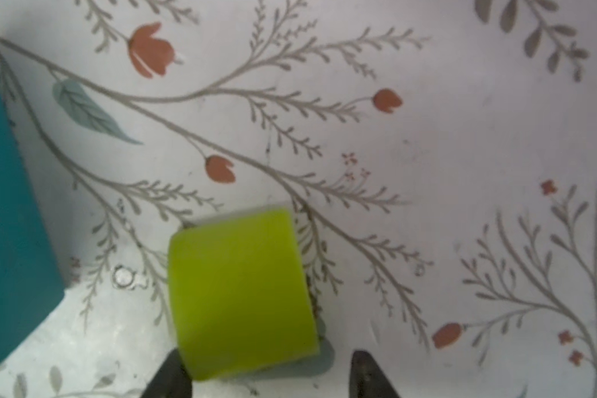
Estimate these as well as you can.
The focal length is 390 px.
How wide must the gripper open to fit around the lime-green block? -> About 3.1 centimetres.
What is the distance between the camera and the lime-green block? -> 8.5 centimetres, roughly.
